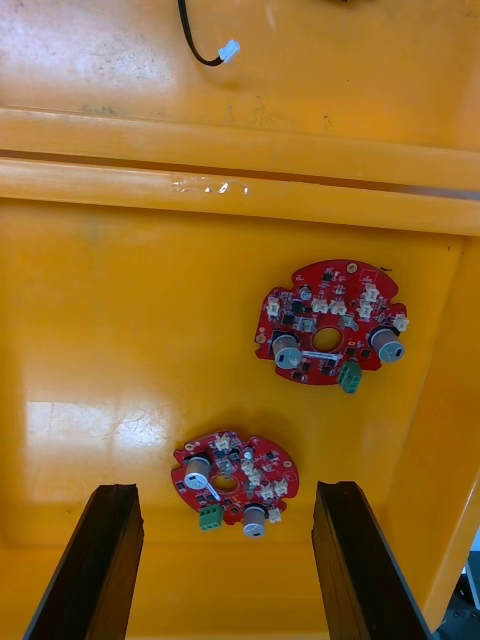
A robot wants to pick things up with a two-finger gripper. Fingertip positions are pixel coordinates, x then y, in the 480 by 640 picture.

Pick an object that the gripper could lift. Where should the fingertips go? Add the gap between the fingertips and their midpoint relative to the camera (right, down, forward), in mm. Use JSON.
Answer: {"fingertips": [[184, 497], [290, 441]], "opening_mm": 90, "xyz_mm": [4, 116, 285]}

